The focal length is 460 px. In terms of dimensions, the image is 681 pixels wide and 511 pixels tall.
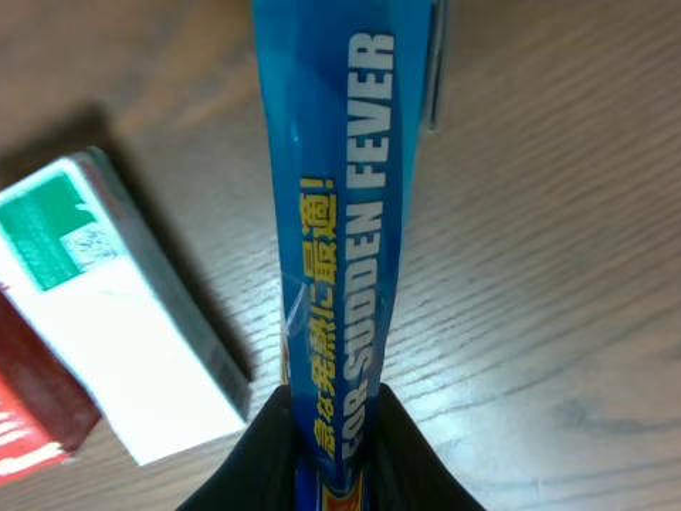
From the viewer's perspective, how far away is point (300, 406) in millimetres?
72

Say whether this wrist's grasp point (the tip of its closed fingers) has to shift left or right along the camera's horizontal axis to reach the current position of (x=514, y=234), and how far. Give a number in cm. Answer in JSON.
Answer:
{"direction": "right", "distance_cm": 7.0}

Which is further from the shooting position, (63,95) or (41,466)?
(41,466)

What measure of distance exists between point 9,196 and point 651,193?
9.09 inches

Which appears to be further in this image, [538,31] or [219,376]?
[219,376]

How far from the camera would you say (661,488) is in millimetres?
234

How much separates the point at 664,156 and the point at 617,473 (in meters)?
0.157

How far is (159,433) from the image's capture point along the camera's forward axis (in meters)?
0.184

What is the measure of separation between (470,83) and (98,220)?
0.136 meters

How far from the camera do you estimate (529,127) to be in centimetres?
16.7

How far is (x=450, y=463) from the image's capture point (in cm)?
22.7

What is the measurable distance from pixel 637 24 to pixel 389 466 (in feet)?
0.551

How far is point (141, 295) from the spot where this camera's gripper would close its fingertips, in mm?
97

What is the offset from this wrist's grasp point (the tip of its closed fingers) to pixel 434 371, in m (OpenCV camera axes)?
(0.044, 0.017, 0.112)

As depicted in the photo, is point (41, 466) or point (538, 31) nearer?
point (538, 31)

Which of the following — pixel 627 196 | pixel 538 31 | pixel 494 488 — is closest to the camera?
pixel 538 31

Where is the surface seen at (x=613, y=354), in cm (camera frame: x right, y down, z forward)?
(12.0, 4.3, 20.4)

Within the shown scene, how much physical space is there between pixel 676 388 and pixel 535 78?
0.514ft

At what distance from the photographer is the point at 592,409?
0.705 feet

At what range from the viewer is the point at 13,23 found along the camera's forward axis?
0.152 m

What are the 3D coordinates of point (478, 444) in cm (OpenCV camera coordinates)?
(6.7, 9.1, 22.3)

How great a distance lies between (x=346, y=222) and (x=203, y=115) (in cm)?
12.3

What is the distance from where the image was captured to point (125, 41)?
0.509 ft

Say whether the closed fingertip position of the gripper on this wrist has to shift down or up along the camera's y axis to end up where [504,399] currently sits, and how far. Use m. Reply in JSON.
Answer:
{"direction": "down", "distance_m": 0.032}

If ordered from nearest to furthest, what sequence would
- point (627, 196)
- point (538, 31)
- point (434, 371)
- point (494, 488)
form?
1. point (538, 31)
2. point (627, 196)
3. point (434, 371)
4. point (494, 488)

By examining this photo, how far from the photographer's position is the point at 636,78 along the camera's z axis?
161 mm

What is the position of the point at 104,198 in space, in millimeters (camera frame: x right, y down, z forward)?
(-80, -20, 155)
